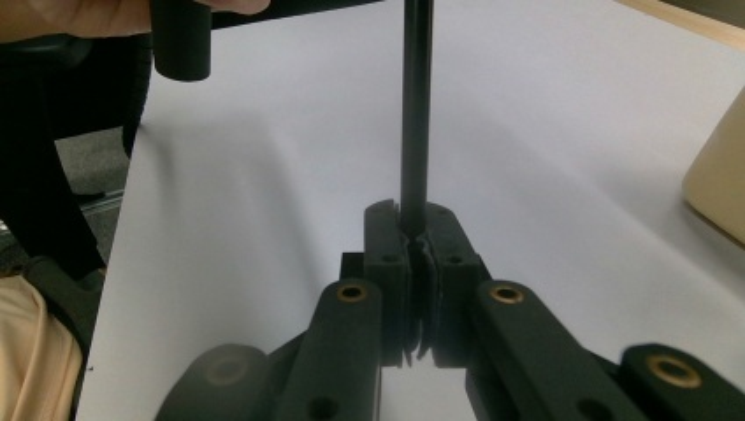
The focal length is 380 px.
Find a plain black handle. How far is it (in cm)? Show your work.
Pixel: (180, 48)
Opposite edges: (153, 40), (209, 40)
Apparent span = 209 - 153 = 56 px
Real span ≈ 2.3 cm
Depth = focal length · real span / apparent span = 380 · 2.3 / 56 = 15.6 cm
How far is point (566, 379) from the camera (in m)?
0.050
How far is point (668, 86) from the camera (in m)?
0.291
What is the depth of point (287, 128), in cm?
29.3
